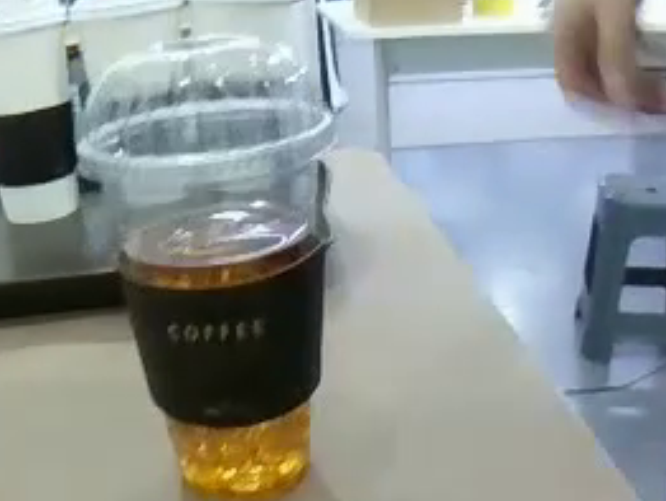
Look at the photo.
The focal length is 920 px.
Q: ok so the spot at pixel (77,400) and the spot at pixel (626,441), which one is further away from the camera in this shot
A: The spot at pixel (626,441).
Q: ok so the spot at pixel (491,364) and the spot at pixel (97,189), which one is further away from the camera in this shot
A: The spot at pixel (97,189).
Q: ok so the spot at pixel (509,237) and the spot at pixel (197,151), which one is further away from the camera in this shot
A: The spot at pixel (509,237).
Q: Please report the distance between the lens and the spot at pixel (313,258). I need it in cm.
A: 33.9 centimetres.
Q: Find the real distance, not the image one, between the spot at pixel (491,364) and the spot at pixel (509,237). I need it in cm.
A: 267.1 centimetres.
